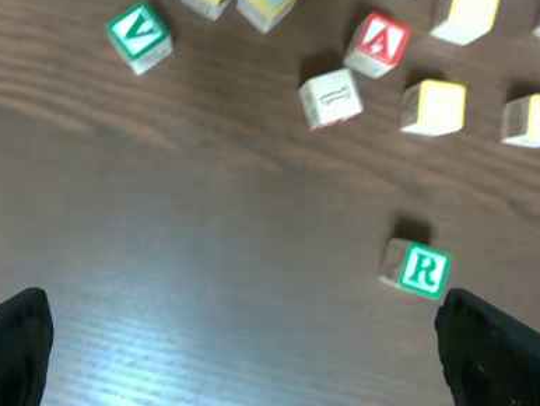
**Question:** Centring the yellow-faced cube at (537, 116) horizontally in the frame: does it need to travel right or left?
a) right
b) left
**Answer:** b) left

**Question:** If the gripper were moved 10 cm forward, would its fingertips stop short of the yellow-faced cube at (537, 116)?
a) No
b) Yes
**Answer:** b) Yes

